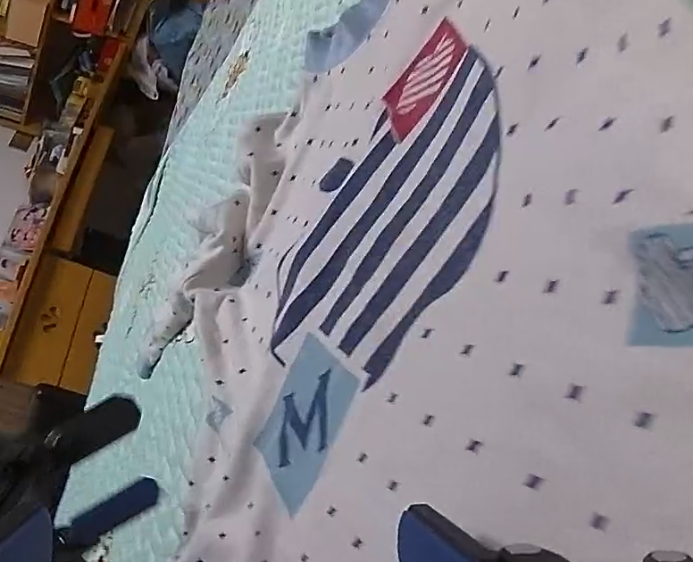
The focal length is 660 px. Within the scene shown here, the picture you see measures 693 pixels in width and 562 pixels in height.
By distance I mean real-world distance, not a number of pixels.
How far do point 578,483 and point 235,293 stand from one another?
323 millimetres

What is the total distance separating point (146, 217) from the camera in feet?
4.091

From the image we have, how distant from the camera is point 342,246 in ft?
1.041

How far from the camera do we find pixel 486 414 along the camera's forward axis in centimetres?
18.5

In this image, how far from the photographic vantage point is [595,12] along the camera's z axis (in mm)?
191

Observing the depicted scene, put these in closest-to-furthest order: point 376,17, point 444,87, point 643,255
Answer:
point 643,255 → point 444,87 → point 376,17

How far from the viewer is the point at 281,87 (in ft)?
1.996

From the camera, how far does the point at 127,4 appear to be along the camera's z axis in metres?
2.298

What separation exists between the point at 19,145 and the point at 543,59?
9.794 feet

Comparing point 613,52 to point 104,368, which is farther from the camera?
point 104,368

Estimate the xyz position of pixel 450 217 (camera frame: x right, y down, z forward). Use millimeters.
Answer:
(38, -23, 238)

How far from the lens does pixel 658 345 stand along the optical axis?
138 mm

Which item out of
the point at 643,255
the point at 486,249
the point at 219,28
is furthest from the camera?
the point at 219,28

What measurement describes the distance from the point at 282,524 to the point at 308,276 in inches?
5.00

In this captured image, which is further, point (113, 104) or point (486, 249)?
point (113, 104)

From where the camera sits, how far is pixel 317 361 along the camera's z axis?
0.300m

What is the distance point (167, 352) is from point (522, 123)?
1.597ft

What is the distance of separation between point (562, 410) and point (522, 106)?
0.109 metres

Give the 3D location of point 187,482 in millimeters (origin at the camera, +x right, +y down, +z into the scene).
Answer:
(-108, 139, 436)

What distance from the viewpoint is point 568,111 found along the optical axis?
194 millimetres

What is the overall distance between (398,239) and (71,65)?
2.708 m

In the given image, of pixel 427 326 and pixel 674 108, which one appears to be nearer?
pixel 674 108

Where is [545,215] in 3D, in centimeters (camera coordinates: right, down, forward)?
(5.9, -2.0, 19.1)
